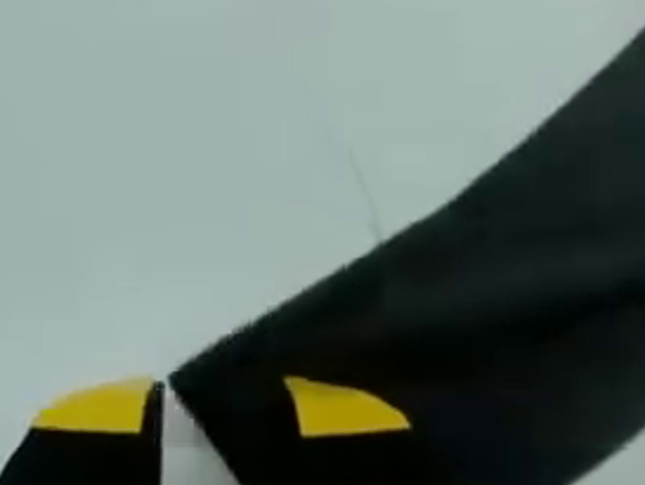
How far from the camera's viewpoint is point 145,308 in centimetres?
15.2

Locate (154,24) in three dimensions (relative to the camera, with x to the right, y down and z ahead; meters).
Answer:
(-0.085, -0.112, 0.232)

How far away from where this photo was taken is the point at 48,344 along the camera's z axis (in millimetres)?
147

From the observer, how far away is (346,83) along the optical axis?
0.193 metres

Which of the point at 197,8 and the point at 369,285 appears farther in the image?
the point at 197,8

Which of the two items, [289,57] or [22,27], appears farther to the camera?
[22,27]

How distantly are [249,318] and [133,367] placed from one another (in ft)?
0.126

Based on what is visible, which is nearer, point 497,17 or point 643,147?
point 643,147

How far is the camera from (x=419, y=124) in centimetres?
17.8

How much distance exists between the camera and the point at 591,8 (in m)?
0.204

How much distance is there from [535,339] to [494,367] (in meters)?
0.014

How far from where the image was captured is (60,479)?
7.0 centimetres

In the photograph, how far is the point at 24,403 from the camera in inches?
5.35

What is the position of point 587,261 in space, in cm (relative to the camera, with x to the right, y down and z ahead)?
(8.2, 0.8, 14.0)

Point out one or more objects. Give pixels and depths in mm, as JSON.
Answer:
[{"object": "grey sleeve", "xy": [572, 277], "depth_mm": 138}]

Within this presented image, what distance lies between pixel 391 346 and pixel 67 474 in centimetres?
8.8

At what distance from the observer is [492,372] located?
12.8cm

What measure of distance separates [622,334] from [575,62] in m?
0.118
